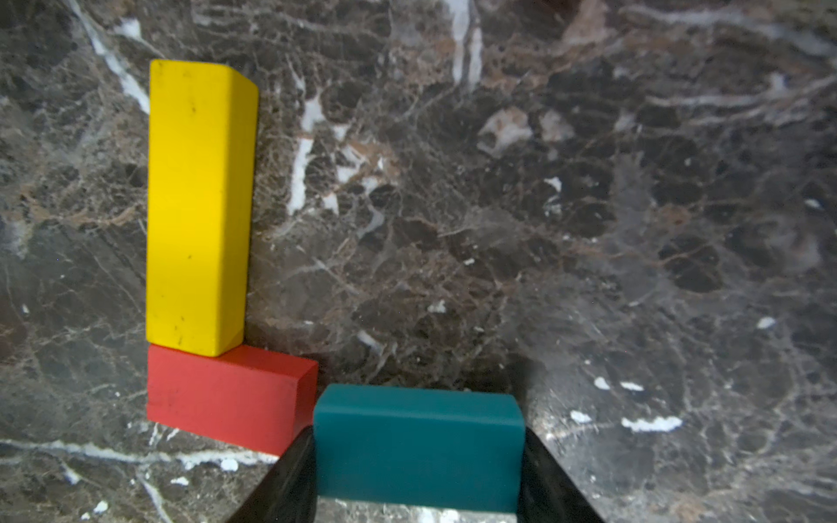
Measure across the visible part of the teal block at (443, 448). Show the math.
Physical size: about 5.9 cm
Opposite edges: (315, 440), (522, 454)
Apparent size = sqrt((522 - 315)^2 + (454 - 440)^2) = 207 px
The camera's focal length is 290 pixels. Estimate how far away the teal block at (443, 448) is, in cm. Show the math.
Depth = focal length * physical size / apparent size = 290 * 5.9 / 207 = 8.3 cm
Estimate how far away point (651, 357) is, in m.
0.096
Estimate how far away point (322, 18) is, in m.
0.100
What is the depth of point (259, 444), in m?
0.105
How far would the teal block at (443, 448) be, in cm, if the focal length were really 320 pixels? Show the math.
Depth = focal length * physical size / apparent size = 320 * 5.9 / 207 = 9.1 cm
